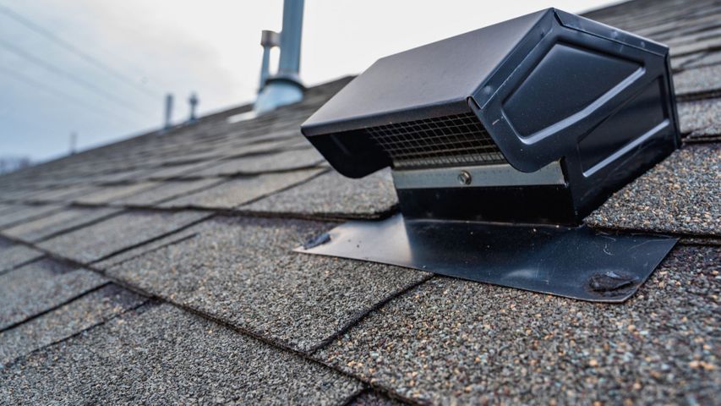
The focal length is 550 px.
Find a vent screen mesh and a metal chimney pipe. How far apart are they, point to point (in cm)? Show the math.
Vent screen mesh: pixel (437, 141), depth ≈ 41.1 cm
Metal chimney pipe: pixel (267, 46), depth ≈ 251.8 cm
Offset across the image ≈ 82.1 cm
Depth offset = 251.8 − 41.1 = 210.7 cm
Straight-line distance = √(offset across the image² + depth offset²) = √(82.1² + 210.7²) = 226.1 cm
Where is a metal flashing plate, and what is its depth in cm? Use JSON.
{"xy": [505, 255], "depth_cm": 38.2}
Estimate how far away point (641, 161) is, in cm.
44.4
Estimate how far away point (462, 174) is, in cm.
42.3
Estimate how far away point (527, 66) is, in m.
0.346
